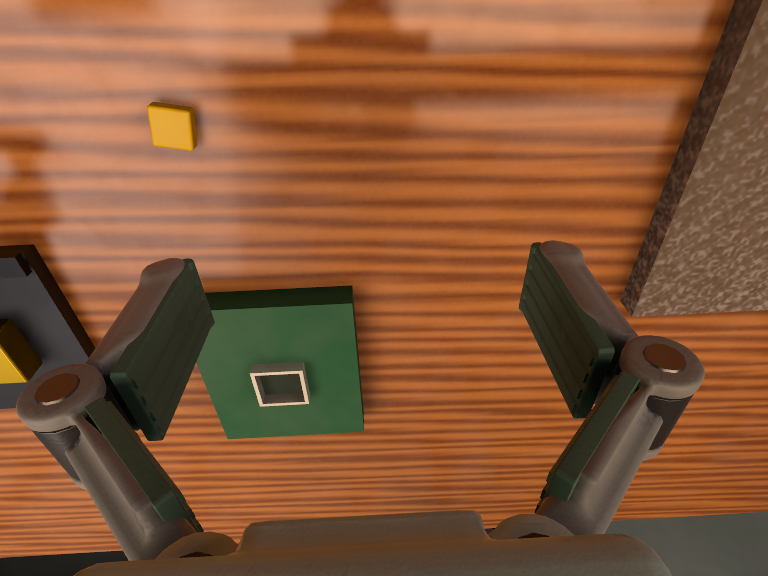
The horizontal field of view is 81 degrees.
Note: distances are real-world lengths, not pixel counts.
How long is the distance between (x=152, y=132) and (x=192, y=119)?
25mm

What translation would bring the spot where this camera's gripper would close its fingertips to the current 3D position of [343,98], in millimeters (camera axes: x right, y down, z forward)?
(-18, -110, 128)

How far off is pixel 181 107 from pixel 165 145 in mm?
25

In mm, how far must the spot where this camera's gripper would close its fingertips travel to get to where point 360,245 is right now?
194

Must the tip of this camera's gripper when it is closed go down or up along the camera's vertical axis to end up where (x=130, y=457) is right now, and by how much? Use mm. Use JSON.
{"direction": "down", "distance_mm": 31}

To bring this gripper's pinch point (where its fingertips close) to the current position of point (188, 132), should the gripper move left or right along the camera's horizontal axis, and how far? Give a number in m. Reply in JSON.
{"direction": "left", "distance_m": 0.109}

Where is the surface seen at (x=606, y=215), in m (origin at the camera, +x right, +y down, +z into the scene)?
(0.160, -0.052, 0.321)

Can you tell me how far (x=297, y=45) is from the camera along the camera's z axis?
0.809 feet

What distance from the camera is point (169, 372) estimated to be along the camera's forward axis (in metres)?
0.11

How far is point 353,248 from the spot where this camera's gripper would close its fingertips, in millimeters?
195

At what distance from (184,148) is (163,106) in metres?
0.03

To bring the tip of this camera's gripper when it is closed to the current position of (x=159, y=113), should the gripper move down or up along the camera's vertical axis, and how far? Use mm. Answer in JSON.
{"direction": "up", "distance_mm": 98}

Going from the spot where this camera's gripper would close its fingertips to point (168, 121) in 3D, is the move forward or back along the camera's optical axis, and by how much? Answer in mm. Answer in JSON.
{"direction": "forward", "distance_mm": 122}

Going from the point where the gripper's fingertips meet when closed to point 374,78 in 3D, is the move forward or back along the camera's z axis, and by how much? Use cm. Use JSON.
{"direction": "forward", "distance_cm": 12.2}

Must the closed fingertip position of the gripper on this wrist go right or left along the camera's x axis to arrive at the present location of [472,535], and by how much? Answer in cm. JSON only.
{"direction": "right", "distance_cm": 1.7}

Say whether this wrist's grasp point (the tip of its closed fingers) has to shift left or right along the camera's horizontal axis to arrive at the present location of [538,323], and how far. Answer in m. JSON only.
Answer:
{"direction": "right", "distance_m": 0.050}

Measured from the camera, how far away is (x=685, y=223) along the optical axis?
0.30 meters

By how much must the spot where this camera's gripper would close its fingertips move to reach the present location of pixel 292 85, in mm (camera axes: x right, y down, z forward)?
(-47, -115, 123)

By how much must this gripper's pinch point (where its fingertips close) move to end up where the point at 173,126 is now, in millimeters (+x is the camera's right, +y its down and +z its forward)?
(-117, -92, 124)

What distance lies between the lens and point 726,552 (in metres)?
2.04
